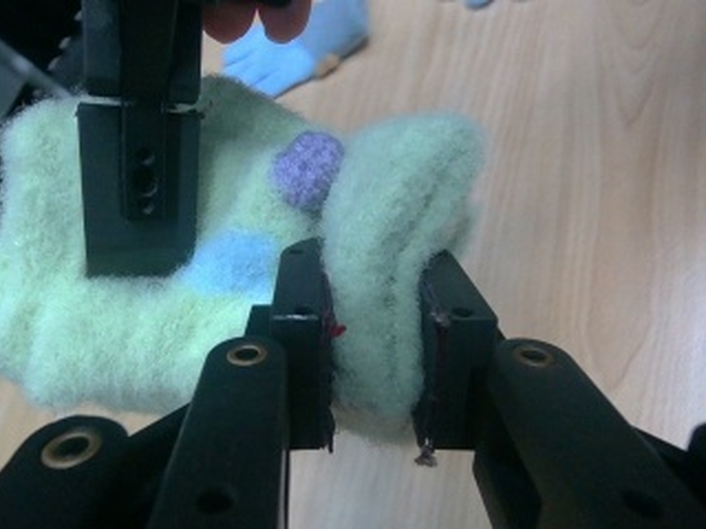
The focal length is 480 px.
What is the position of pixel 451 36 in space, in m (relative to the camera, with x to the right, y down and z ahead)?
(0.062, -0.146, 0.310)

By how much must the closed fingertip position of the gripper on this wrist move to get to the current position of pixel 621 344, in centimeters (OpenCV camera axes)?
(10.9, 2.6, 9.2)

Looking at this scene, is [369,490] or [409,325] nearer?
[409,325]

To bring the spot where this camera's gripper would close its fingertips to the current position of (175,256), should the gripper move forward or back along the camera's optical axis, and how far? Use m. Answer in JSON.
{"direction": "back", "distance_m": 0.019}

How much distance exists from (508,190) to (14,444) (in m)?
0.378

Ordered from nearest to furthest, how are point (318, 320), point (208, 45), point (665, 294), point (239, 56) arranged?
point (318, 320) → point (665, 294) → point (239, 56) → point (208, 45)

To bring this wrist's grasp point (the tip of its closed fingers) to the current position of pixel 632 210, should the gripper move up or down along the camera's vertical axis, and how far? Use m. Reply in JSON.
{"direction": "up", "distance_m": 0.032}

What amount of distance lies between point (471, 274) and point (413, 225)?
162 millimetres

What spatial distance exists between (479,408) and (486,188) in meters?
0.197

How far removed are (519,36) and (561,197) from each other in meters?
0.112

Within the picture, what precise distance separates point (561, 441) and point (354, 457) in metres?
0.191

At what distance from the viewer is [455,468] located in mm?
211

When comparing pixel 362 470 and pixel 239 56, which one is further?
pixel 239 56

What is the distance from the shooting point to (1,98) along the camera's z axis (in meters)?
1.410

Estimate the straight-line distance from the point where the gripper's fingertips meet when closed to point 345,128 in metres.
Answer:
0.224

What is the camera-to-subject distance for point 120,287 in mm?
94

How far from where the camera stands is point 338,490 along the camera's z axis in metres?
0.227

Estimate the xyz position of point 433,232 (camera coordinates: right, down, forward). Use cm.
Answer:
(1.5, -0.6, 9.0)

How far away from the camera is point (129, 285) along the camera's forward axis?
94 millimetres

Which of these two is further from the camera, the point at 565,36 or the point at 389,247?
the point at 565,36

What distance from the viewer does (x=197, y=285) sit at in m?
0.096

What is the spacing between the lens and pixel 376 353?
8.6 cm

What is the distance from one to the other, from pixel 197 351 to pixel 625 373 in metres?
0.180

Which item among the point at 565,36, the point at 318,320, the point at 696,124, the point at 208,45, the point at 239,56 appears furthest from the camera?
the point at 208,45

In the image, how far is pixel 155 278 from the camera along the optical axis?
9.5 cm

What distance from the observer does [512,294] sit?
23.1cm

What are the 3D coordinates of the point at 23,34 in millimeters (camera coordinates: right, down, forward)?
(-1065, -746, 1461)
